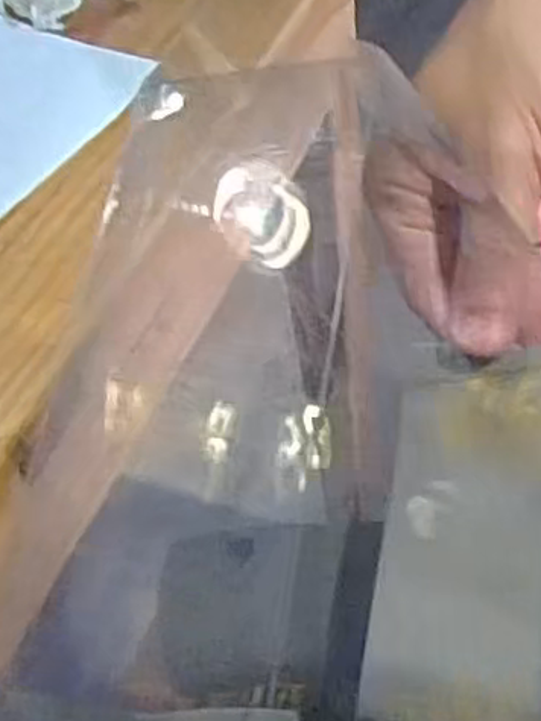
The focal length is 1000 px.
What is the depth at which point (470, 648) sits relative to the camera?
0.27 m

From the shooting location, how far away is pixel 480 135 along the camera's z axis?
0.29 metres

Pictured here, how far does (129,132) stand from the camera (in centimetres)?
47.5

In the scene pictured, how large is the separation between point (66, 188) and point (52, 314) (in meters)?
0.07

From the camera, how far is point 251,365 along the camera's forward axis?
0.44 meters

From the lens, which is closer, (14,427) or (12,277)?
(14,427)

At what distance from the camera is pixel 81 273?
0.43 metres

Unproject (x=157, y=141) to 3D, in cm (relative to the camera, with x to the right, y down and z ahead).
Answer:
(-5.1, -10.1, 47.3)

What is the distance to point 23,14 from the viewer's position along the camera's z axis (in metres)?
0.55

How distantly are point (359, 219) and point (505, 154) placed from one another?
0.05m

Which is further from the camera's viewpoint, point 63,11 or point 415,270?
point 63,11

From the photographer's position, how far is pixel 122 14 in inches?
21.99

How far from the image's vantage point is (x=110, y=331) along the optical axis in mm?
414

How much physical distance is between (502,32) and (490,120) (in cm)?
2.7

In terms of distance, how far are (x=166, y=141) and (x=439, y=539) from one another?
261 mm

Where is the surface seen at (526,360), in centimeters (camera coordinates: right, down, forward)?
(7.6, 0.0, 29.4)

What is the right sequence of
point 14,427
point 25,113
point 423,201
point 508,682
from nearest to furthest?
point 508,682 < point 423,201 < point 14,427 < point 25,113

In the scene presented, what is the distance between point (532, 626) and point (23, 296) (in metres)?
0.25

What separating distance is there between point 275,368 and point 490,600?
7.61 inches

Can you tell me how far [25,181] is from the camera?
18.40 inches

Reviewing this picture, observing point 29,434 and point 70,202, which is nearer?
point 29,434

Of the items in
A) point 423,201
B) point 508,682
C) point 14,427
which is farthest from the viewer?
point 14,427

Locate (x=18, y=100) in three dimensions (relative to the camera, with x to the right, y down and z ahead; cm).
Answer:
(-12.3, -12.8, 51.3)
